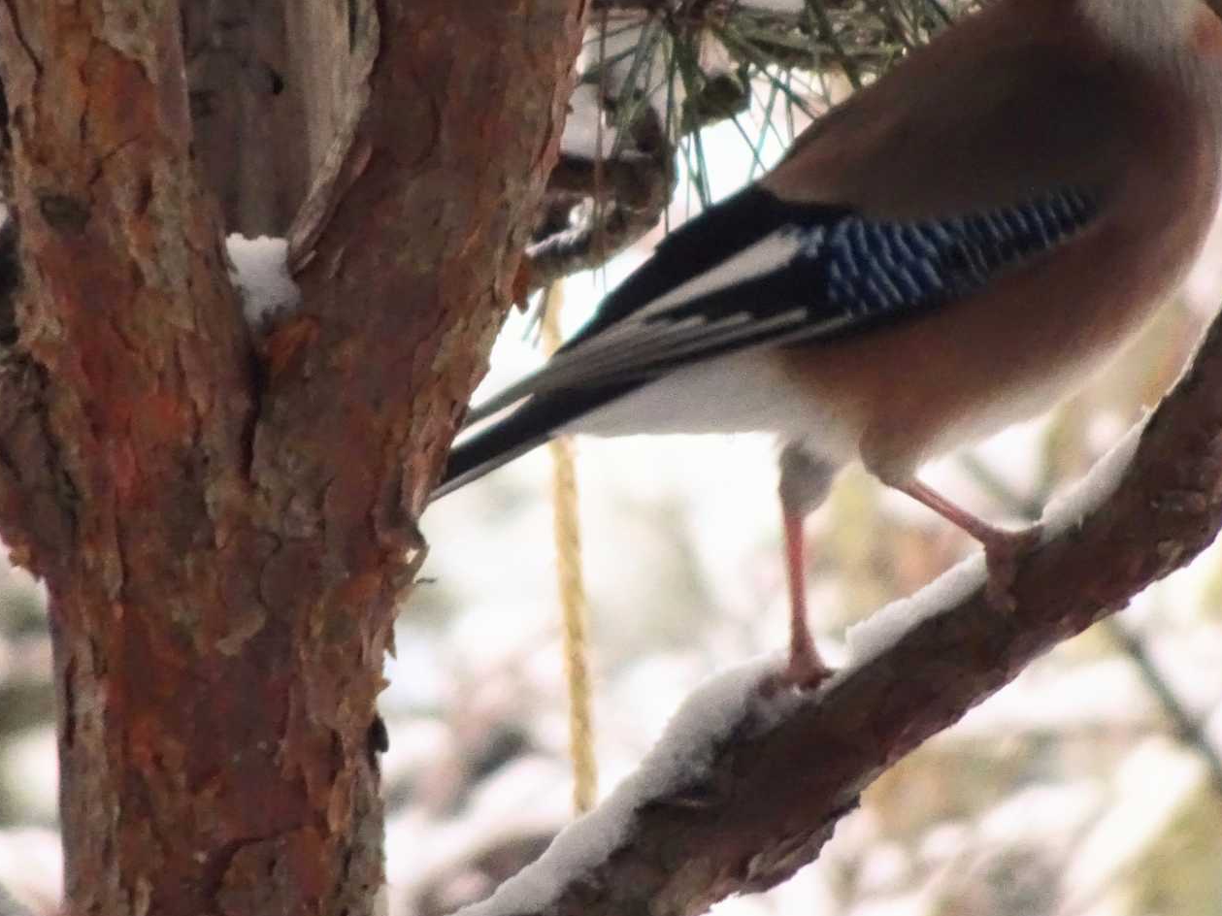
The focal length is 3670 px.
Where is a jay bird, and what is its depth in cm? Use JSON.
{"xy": [931, 237], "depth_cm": 116.8}
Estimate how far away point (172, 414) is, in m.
0.889
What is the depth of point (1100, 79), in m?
1.219
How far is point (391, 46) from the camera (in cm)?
90.1
